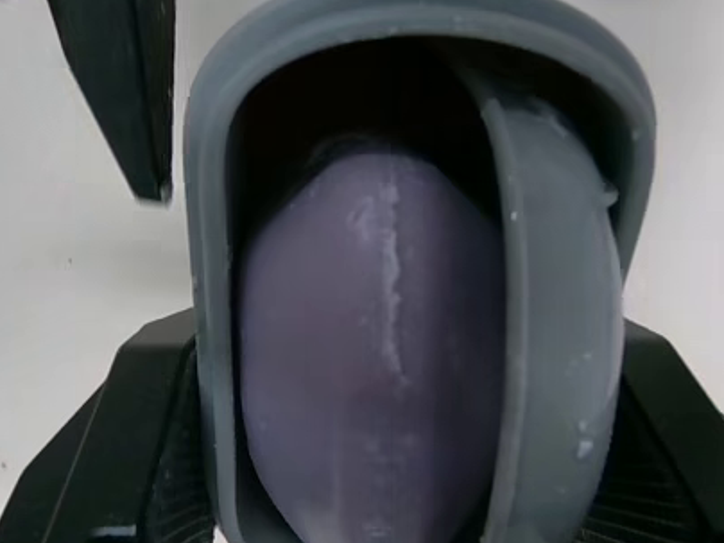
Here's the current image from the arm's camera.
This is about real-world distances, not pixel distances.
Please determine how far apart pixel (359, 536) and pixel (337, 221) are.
0.027 metres.
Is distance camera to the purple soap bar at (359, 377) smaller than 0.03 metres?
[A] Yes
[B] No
[B] No
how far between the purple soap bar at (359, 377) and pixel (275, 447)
0.012 metres.
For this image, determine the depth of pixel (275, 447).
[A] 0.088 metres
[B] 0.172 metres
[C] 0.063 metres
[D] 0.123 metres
[C] 0.063 metres
